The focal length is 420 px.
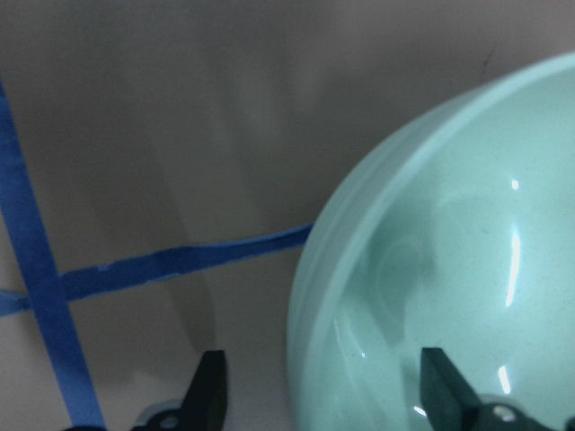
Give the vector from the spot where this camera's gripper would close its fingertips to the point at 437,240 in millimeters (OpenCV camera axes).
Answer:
(45, -48, 3)

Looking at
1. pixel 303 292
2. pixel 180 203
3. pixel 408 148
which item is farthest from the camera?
pixel 180 203

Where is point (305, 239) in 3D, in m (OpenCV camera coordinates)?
(0.006, 0.008, 0.154)

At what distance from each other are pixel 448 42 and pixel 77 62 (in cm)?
12.9

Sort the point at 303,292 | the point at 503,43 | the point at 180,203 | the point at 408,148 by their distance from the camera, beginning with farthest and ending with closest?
the point at 503,43, the point at 180,203, the point at 408,148, the point at 303,292

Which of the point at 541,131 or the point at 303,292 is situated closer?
the point at 303,292

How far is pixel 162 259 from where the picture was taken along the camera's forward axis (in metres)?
0.14

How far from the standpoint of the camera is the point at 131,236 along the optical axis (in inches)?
5.40

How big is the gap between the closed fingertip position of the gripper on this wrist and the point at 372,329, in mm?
24

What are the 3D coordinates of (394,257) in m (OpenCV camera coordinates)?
(0.040, 0.015, 0.158)

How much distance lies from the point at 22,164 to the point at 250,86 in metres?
0.07

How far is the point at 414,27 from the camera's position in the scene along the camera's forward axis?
15.2 centimetres

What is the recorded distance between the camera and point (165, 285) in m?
0.14

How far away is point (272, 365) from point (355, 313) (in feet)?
0.12

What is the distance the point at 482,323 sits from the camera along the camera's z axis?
0.17 metres

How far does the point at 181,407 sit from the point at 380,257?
0.09m

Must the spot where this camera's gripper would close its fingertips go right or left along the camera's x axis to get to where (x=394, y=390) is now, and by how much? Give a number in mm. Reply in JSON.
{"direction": "right", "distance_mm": 28}

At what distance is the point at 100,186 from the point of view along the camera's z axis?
0.13m

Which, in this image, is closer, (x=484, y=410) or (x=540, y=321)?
(x=484, y=410)

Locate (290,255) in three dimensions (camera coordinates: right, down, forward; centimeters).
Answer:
(0.0, 1.4, 15.3)

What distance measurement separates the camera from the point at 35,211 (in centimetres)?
12.8

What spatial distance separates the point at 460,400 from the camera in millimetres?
115

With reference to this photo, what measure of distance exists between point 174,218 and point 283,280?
4.5cm

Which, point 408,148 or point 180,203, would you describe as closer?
point 408,148

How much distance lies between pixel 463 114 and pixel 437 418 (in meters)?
0.09

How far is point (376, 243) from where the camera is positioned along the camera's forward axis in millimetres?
154
